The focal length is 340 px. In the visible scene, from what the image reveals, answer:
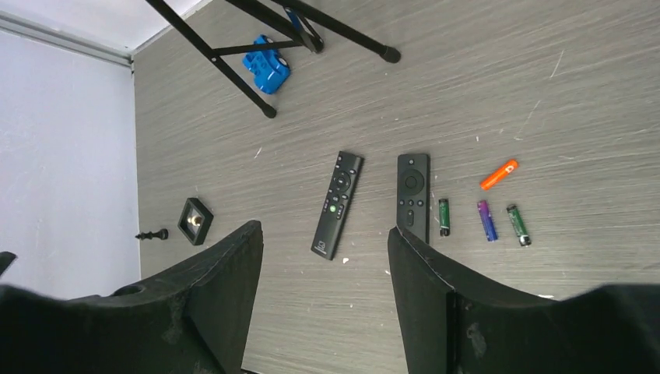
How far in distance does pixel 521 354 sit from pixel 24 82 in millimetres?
1007

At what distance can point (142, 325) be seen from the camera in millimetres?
53

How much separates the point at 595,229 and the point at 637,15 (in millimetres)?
198

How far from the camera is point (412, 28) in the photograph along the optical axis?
0.426 meters

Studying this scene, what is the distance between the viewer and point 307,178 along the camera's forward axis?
0.518 m

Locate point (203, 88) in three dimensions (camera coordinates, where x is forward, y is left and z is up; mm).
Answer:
(674, 258, 200)

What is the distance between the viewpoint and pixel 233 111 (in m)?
0.620

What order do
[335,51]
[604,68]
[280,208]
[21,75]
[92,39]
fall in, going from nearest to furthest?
1. [604,68]
2. [335,51]
3. [280,208]
4. [21,75]
5. [92,39]

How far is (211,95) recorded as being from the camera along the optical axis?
25.97 inches

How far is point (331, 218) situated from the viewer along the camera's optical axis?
474 mm

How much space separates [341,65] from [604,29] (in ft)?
0.984

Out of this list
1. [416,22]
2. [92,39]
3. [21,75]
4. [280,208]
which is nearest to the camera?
[416,22]

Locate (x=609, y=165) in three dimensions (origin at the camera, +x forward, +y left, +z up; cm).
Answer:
(31.3, -26.1, 2.1)

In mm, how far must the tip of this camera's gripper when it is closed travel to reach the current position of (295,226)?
386

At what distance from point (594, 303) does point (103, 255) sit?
0.987 meters

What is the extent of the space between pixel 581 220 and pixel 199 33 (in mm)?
724

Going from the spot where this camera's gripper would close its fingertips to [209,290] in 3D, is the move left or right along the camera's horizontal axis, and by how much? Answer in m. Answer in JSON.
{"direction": "left", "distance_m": 0.027}

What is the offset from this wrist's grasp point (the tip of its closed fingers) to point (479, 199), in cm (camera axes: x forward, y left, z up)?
(22.8, -16.9, 0.5)

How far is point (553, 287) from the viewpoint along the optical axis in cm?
33.6

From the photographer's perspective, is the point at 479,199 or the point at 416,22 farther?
the point at 416,22

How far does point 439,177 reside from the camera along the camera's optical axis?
404mm

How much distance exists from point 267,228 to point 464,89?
36.3cm

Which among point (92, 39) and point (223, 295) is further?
point (92, 39)

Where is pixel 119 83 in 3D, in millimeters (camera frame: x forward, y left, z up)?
(889, 567, 278)

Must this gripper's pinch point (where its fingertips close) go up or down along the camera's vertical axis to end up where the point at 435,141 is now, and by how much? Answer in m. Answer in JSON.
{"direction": "up", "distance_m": 0.073}

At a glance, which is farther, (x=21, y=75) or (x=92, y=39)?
(x=92, y=39)

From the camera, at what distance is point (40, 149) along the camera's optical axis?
735mm
